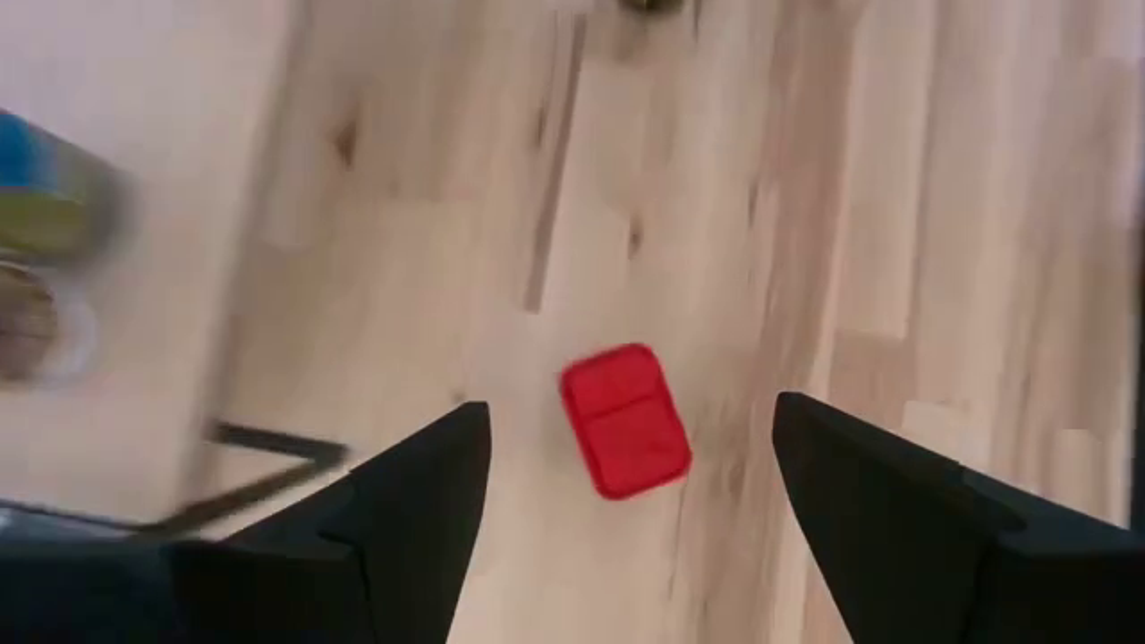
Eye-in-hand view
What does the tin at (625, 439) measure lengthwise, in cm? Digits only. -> 6.5
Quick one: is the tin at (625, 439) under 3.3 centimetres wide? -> no
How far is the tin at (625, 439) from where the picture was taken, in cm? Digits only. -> 26.3
